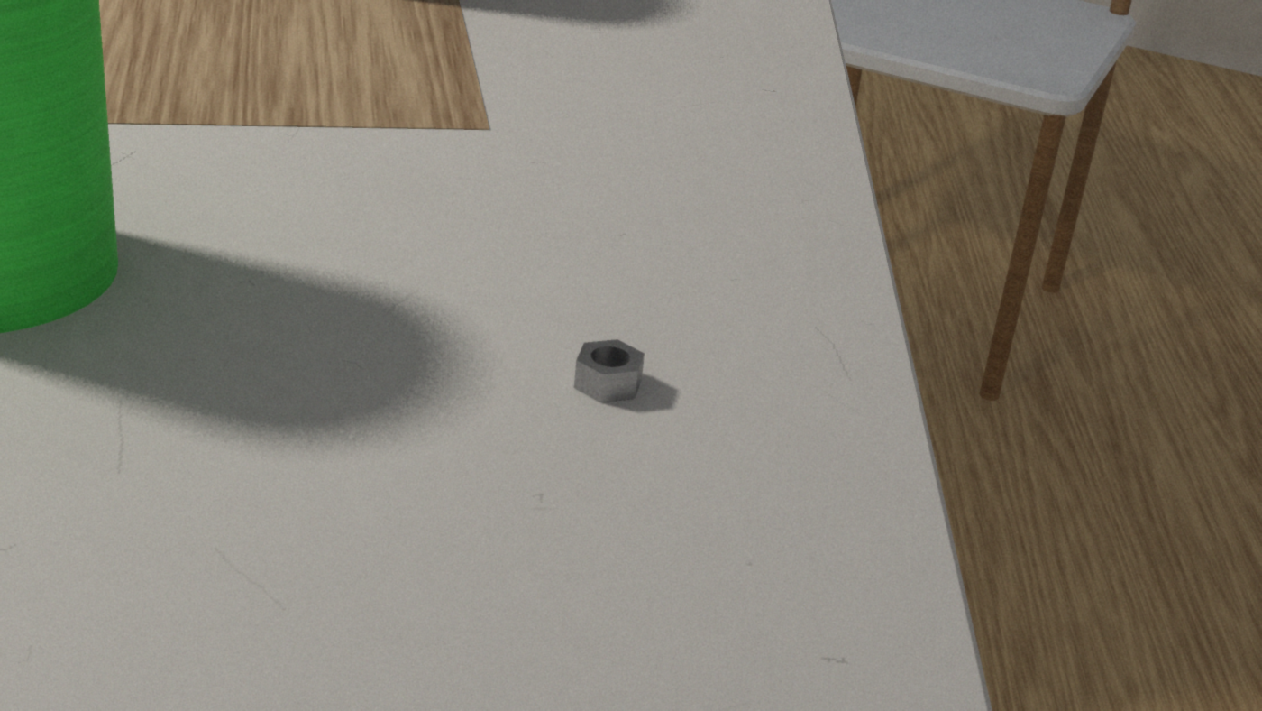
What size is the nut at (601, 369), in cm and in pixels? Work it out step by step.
Physical span: about 2.0 cm
Endpoints: (576, 367), (641, 374)
Span in the image = sqrt((641 - 576)^2 + (374 - 367)^2) = 65 px
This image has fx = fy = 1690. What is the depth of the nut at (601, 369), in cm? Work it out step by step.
Depth = focal length * physical span / span in the image = 1690 * 2.0 / 65 = 52.0 cm
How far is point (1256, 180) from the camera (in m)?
3.156
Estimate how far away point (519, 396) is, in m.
0.513
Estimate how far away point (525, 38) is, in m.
0.775
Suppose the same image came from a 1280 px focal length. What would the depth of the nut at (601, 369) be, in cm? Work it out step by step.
Depth = focal length * physical span / span in the image = 1280 * 2.0 / 65 = 39.4 cm
